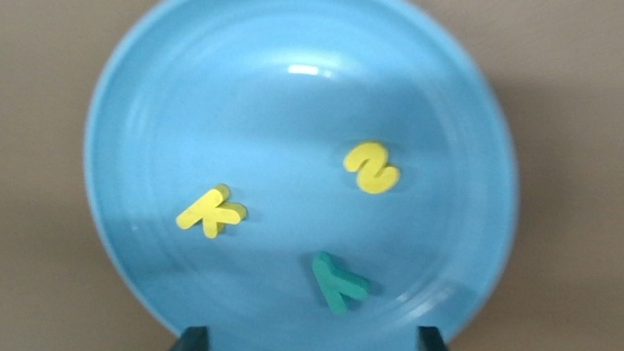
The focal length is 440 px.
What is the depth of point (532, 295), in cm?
22.5
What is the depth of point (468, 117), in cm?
18.2
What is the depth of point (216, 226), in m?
0.220
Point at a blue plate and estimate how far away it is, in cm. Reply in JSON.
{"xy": [248, 82], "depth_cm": 19.8}
